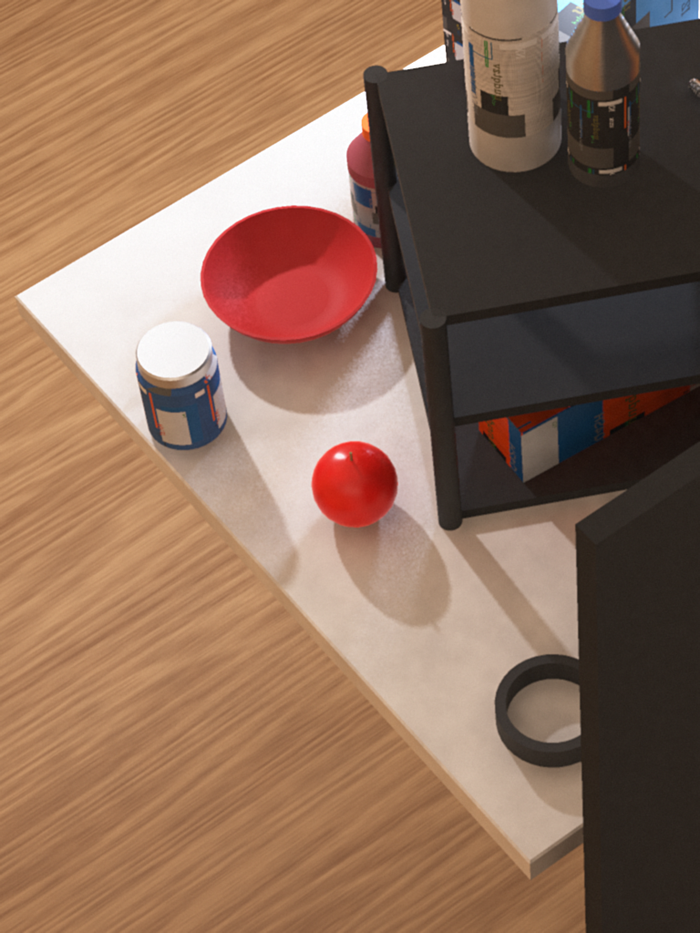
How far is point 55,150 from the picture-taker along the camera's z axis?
3.835 meters

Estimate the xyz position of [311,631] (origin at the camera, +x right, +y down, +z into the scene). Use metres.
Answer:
(-0.033, 0.141, 2.378)

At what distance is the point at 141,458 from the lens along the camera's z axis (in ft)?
11.485

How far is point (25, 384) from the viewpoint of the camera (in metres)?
3.589

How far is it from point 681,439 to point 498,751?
345mm

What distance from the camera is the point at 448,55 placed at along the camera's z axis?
2671mm

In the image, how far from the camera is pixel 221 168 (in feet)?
12.437

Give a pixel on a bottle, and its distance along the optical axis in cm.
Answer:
(602,97), 218.3 cm

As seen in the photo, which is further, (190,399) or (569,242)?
(190,399)

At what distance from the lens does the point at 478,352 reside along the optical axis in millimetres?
2342

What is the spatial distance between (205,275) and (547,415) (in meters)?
0.375

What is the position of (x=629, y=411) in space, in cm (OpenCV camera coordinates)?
(24.3, -4.8, 243.1)

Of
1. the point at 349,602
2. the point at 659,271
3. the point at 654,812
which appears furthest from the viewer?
the point at 349,602

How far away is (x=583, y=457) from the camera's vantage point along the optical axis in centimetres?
242.9

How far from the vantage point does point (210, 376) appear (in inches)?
95.43

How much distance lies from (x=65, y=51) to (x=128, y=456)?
0.737 m

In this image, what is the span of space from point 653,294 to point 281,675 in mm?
1060
